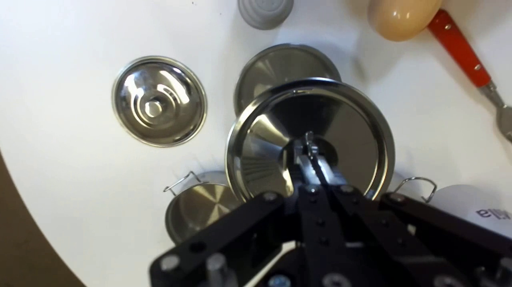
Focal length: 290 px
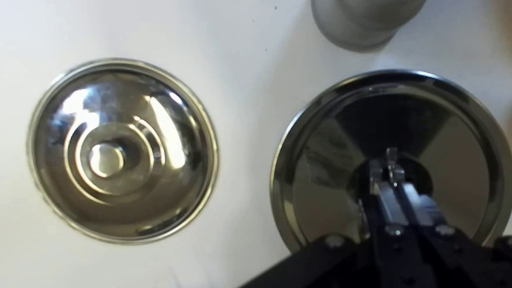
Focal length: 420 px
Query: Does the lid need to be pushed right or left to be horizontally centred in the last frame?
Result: Right.
